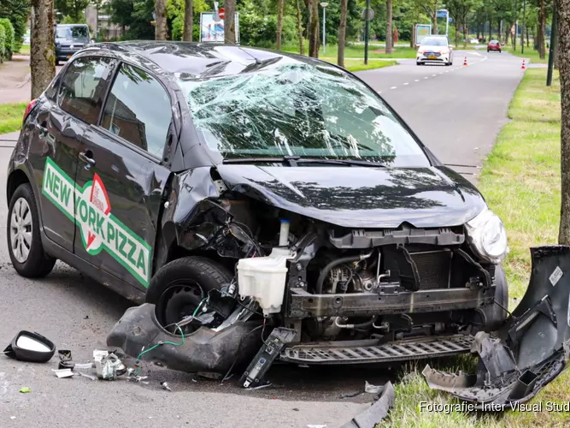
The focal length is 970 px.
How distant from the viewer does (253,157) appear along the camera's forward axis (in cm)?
571

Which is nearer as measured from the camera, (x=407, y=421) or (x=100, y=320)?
(x=407, y=421)

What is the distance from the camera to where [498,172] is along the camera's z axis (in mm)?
14609

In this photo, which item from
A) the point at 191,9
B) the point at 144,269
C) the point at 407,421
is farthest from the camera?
the point at 191,9

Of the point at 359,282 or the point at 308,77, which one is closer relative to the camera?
the point at 359,282

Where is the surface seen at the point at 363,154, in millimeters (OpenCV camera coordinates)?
(495, -374, 6139)

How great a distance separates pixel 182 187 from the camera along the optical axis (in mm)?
5419

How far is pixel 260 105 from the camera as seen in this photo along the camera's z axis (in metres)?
6.25

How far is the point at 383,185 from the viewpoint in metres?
5.51

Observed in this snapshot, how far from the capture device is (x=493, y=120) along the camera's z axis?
78.6 ft

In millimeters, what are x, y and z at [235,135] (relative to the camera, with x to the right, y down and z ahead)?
(-300, -473, 5887)

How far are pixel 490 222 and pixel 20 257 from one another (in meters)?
3.75

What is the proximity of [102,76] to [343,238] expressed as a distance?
8.75 feet

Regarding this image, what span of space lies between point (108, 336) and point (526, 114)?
21.7 m

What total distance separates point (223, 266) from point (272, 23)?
5790cm

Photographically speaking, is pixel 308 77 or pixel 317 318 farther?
pixel 308 77

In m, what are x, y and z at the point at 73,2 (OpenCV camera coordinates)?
(-12.92, -12.89, 59.16)

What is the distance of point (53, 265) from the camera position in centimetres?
738

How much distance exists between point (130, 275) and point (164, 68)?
138 cm

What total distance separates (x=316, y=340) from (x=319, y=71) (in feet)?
7.93

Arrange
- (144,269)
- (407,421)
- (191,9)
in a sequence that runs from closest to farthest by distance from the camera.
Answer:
(407,421) < (144,269) < (191,9)

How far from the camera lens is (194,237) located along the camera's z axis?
5299 millimetres

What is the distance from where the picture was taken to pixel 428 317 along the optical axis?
5338 mm
